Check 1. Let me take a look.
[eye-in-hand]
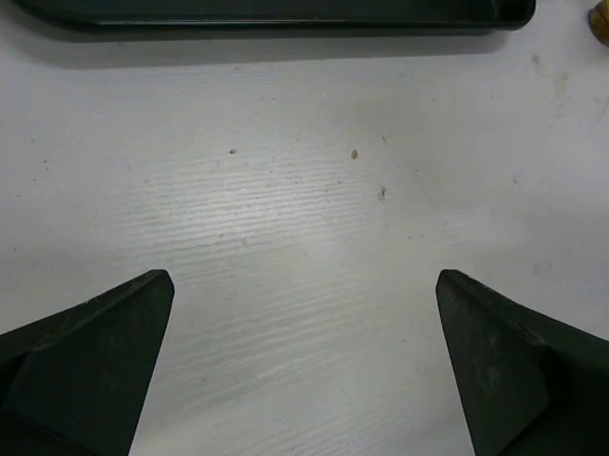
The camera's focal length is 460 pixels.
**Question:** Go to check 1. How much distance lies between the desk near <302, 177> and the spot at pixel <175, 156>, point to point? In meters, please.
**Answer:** 0.065

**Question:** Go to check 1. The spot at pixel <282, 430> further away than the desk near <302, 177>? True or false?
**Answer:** false

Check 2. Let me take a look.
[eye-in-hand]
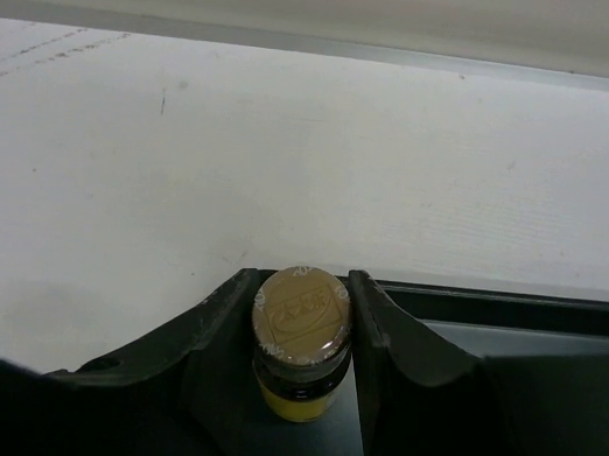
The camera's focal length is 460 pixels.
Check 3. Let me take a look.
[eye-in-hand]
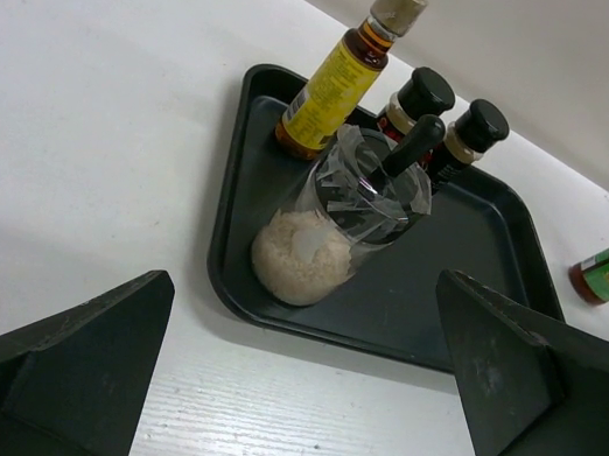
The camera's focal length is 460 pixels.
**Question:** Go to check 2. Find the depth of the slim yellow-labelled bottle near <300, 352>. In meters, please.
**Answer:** 0.118

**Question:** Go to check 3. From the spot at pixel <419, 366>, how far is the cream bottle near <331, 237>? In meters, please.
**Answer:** 0.130

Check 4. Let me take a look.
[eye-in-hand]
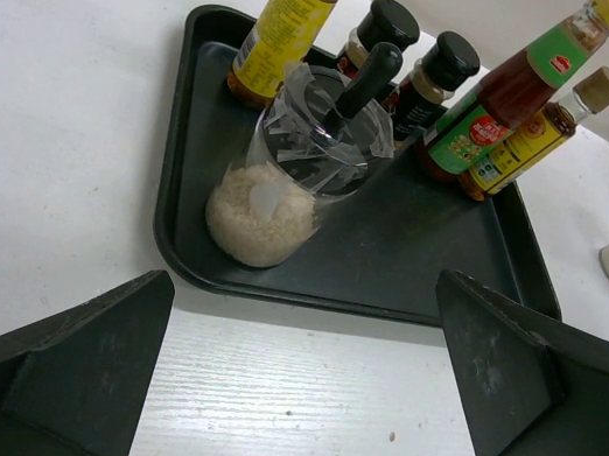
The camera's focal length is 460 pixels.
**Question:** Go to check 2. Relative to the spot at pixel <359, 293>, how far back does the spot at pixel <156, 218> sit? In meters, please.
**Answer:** 0.182

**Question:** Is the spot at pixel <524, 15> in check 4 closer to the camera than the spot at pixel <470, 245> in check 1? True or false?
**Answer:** false

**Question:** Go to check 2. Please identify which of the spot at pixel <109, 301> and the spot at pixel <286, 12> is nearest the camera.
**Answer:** spot at pixel <109, 301>

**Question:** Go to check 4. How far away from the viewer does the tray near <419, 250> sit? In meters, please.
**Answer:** 0.365

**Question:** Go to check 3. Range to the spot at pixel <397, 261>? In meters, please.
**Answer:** 0.375

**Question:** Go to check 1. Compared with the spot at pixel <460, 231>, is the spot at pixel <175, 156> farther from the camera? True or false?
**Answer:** false

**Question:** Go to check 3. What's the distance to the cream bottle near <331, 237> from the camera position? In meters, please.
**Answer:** 0.243

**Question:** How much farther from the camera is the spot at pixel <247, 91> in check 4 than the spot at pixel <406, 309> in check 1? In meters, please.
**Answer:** 0.089

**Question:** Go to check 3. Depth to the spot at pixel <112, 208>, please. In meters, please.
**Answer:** 0.272

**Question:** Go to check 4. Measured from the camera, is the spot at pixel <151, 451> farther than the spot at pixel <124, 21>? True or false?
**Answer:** false

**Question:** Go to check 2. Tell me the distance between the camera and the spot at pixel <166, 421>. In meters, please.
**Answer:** 0.065

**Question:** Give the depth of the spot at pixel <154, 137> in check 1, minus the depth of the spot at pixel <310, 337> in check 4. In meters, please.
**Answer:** -0.061

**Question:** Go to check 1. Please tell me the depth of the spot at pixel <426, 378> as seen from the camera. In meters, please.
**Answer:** 0.239

